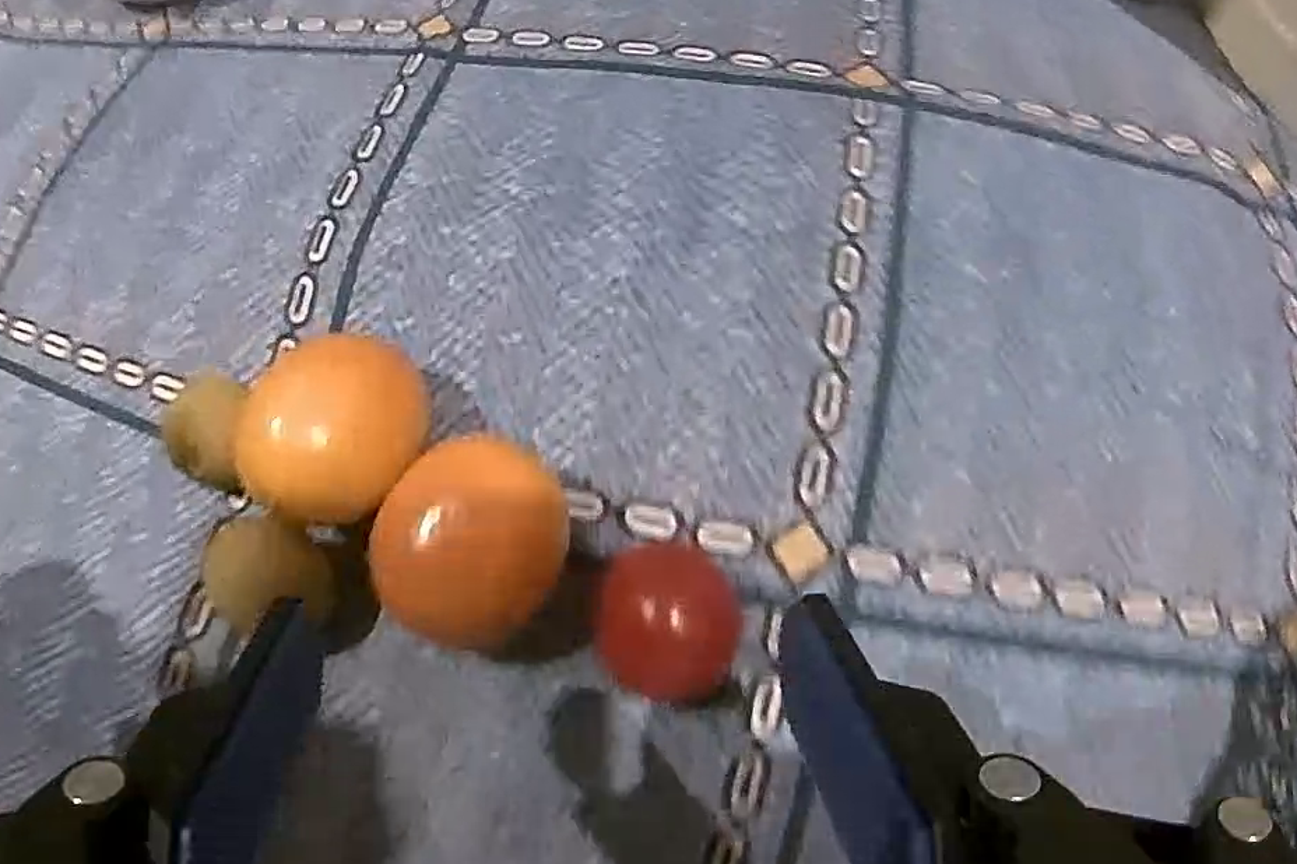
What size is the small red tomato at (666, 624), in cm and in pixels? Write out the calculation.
True size: about 2.9 cm
Endpoints: (654, 698), (680, 542)
Apparent size = sqrt((680 - 654)^2 + (698 - 542)^2) = 158 px
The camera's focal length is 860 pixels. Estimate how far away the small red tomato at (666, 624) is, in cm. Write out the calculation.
Depth = focal length * true size / apparent size = 860 * 2.9 / 158 = 15.8 cm
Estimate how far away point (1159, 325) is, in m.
0.17
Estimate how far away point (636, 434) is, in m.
0.18
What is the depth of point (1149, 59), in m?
0.20
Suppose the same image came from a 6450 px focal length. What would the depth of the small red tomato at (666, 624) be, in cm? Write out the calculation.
Depth = focal length * true size / apparent size = 6450 * 2.9 / 158 = 118.4 cm
